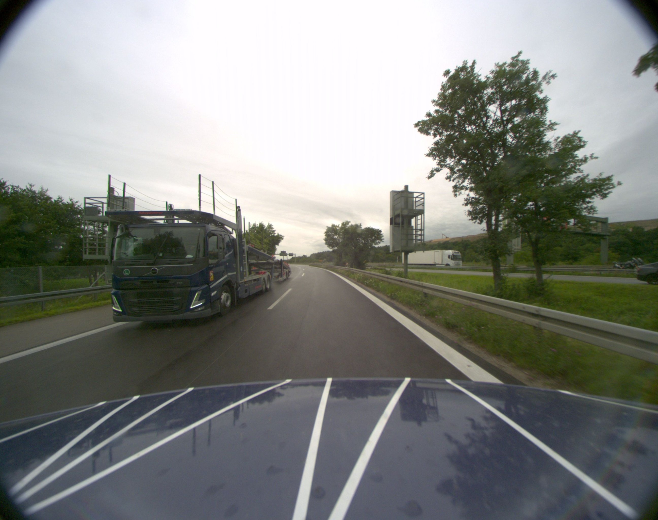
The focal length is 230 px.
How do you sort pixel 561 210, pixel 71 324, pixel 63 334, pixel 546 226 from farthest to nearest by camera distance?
1. pixel 546 226
2. pixel 561 210
3. pixel 71 324
4. pixel 63 334

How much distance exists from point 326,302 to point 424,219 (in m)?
7.53

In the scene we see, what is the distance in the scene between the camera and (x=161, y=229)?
22.1ft

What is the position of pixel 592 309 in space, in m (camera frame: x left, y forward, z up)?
(-13.06, 11.49, -2.35)

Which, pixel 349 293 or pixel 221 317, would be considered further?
pixel 349 293

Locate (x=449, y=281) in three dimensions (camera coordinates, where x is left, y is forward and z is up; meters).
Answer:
(-10.67, 20.60, -1.67)

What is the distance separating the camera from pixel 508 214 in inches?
496

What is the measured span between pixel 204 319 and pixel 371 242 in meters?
34.2

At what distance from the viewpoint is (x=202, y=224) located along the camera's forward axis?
6047 millimetres

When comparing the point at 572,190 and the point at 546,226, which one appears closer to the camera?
the point at 572,190

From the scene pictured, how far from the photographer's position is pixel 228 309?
7171 mm

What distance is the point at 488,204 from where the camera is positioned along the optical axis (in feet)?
27.9

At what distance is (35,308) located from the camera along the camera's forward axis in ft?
29.4

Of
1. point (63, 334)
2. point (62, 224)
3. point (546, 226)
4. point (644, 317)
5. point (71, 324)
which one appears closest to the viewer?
point (63, 334)

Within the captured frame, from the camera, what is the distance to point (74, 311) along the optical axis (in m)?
9.33

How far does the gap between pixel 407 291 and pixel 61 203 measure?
151ft

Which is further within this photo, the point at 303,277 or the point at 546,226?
the point at 303,277

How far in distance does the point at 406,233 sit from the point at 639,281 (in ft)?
54.3

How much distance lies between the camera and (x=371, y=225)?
3668 cm

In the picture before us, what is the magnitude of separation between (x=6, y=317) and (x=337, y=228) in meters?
39.7

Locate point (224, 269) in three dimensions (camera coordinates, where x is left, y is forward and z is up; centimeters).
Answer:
(320, 699, -21)

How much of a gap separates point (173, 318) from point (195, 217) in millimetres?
2586

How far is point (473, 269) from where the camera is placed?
116 feet
